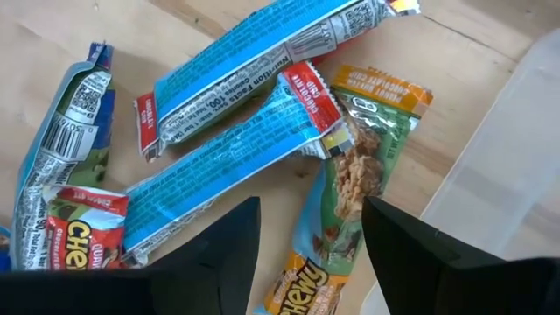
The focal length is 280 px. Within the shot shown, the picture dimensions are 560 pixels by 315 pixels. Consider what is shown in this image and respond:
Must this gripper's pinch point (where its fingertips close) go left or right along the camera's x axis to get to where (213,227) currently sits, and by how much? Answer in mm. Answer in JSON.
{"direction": "left", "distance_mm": 30}

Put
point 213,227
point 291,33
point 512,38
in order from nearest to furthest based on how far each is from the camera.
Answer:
point 213,227, point 291,33, point 512,38

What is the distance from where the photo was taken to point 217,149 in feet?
0.383

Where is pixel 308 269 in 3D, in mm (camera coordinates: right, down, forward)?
(11, 48, 123)

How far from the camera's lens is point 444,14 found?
0.426ft

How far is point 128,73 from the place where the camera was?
0.144 m

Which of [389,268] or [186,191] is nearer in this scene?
[389,268]

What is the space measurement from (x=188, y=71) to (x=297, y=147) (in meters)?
0.056

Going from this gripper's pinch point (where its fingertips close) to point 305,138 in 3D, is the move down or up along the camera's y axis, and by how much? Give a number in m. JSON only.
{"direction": "up", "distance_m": 0.026}

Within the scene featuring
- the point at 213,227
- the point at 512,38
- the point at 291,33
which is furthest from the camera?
the point at 512,38

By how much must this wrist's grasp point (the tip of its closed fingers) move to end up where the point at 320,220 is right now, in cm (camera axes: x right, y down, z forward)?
(0.5, 0.8, 1.2)

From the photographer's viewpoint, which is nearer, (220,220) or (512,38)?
(220,220)

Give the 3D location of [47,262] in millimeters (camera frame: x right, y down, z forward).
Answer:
(-108, 48, 129)

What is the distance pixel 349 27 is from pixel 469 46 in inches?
2.50

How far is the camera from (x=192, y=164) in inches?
4.70

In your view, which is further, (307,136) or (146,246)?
(146,246)

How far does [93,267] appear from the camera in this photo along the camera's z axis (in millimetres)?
122

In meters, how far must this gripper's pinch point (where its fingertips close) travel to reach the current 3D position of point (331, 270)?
0.033

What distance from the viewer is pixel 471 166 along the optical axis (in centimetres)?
13.2

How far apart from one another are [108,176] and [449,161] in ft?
0.561

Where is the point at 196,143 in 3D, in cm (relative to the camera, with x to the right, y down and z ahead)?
(-4.0, -0.7, 13.2)

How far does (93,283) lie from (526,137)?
16.6 cm

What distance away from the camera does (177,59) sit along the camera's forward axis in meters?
0.142

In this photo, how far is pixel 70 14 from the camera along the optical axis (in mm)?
145

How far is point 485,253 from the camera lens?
63 mm

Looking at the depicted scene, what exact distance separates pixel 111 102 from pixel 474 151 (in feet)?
0.557

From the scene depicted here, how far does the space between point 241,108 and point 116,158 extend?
0.243 ft
